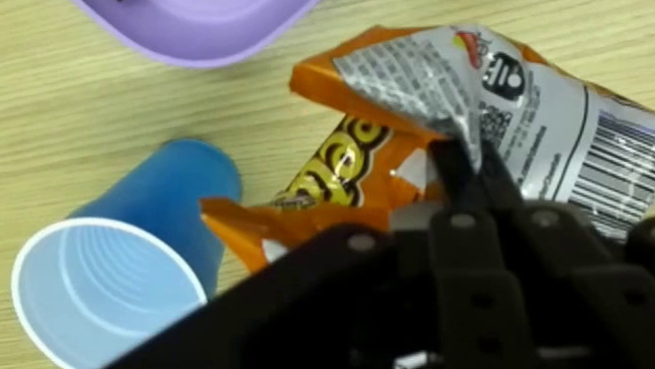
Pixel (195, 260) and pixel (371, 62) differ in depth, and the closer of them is pixel (371, 62).
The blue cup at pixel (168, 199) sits 365 mm from the camera.
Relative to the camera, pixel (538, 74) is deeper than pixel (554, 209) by 48 mm.
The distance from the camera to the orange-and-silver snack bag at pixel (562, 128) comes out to 178 mm.
